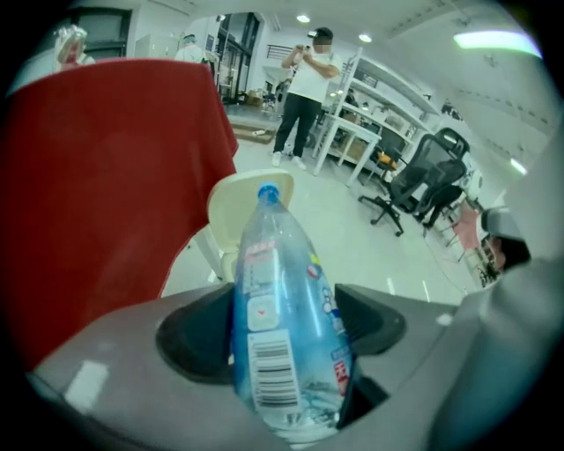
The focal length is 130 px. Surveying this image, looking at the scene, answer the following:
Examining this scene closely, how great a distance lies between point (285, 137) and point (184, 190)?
1.632 m

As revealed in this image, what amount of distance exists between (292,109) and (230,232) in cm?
152.4

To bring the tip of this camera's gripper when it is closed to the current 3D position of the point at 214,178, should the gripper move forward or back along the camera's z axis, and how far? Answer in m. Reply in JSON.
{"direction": "forward", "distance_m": 0.099}

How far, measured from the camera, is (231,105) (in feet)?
13.327

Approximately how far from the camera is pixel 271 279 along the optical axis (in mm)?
65

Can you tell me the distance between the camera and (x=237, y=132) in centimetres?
200.9

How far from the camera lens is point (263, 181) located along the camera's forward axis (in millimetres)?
221

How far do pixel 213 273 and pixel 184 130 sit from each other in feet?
2.344

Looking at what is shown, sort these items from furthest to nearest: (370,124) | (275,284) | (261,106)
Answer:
(261,106)
(370,124)
(275,284)

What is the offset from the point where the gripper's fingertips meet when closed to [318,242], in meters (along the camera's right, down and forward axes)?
(0.250, 0.115, 0.855)

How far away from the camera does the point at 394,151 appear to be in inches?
41.59

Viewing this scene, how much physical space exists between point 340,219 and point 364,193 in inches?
36.00

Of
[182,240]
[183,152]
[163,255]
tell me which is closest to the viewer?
[183,152]

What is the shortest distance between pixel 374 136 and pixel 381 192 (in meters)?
1.113

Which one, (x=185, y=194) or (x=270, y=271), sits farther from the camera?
(x=185, y=194)

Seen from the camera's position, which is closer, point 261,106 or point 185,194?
point 185,194

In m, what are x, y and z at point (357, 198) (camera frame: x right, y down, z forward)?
(0.941, -0.277, 1.570)

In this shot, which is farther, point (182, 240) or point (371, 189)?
point (371, 189)

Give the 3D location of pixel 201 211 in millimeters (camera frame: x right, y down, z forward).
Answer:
(-148, -15, 216)

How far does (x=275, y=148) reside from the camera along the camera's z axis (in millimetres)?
1573

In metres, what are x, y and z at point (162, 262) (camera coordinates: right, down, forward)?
(-0.193, 0.067, 0.163)

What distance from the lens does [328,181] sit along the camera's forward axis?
5.444 ft

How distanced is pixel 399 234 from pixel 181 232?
184.2 cm

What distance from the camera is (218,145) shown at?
18.7 centimetres

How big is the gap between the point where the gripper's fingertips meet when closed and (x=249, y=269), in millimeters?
53

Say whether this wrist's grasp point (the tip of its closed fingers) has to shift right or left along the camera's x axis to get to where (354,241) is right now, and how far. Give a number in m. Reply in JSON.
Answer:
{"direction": "right", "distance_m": 0.601}

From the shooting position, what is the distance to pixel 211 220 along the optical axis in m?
0.212
